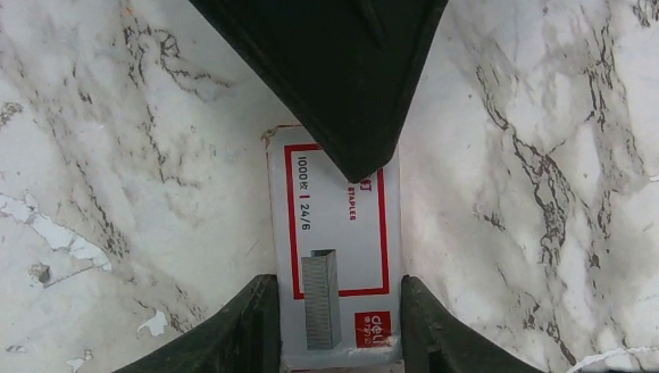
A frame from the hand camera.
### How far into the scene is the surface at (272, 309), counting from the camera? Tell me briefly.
Close to 4.9 in.

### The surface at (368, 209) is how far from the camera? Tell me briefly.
Roughly 5.4 in.

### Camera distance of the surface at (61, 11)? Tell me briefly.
Around 6.1 in.

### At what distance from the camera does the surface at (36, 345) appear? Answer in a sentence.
It's roughly 6.0 in from the lens.

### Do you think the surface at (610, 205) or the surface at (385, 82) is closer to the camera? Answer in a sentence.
That's the surface at (385, 82).

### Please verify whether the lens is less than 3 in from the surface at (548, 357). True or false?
false

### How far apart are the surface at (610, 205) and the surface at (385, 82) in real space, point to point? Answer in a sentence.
I get 3.7 in.

